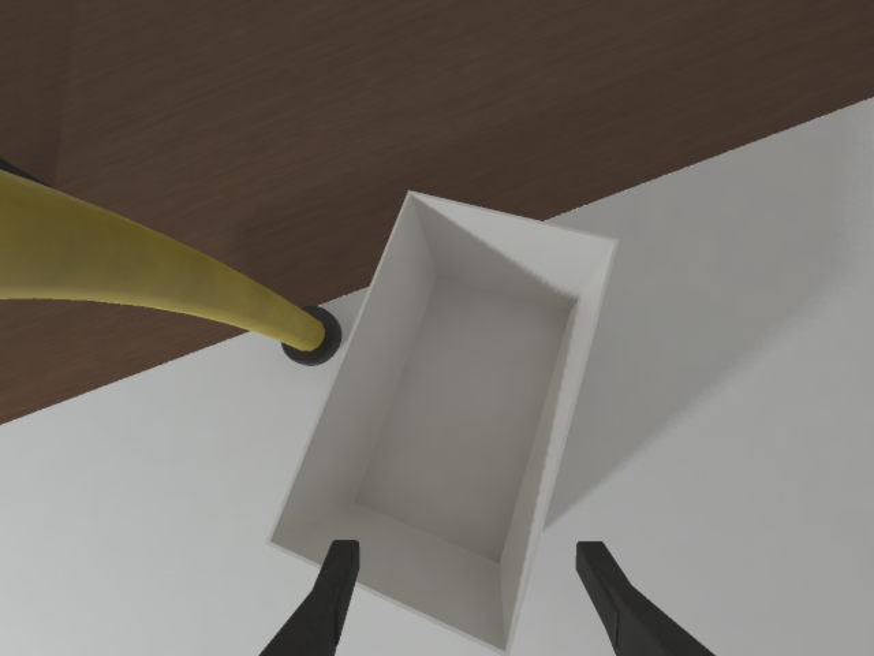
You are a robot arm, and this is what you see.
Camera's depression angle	73 degrees
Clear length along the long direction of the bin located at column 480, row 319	13.5 inches
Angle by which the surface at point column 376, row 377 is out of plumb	0 degrees
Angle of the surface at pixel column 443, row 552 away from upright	0 degrees
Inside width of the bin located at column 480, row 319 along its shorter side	8.0 inches
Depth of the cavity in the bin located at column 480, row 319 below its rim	8.4 inches
